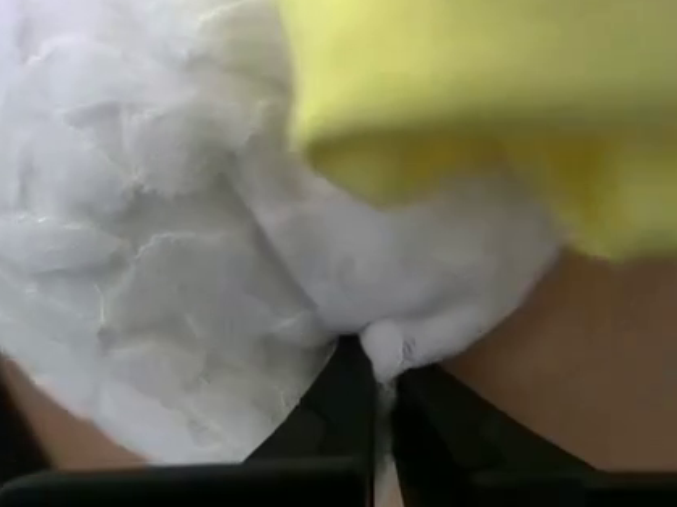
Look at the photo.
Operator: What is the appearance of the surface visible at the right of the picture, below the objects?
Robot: It is a plain brown surface.
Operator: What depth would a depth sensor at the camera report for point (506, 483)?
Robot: 50 millimetres
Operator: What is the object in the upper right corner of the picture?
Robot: It is a blurred yellow item that appears to be a piece of fabric.
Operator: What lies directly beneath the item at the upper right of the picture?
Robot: A white, soft-looking item.
